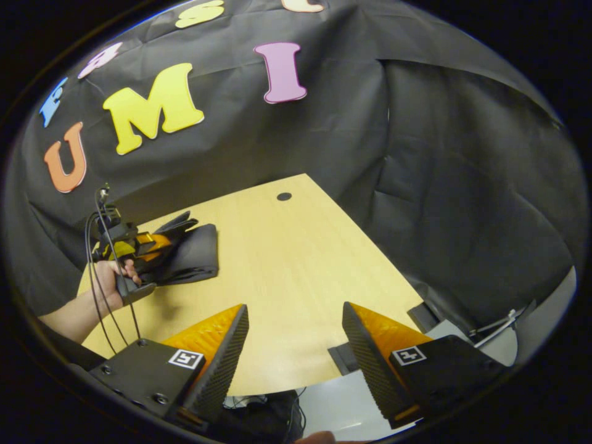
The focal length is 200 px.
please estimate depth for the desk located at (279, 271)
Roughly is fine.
44 centimetres
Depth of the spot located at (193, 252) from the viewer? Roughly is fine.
47 centimetres
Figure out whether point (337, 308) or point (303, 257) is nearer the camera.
Point (337, 308)
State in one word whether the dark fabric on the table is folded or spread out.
Folded
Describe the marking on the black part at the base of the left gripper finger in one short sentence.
It has a square black-and-white marker resembling a QR code.
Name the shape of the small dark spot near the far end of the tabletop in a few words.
A small oval
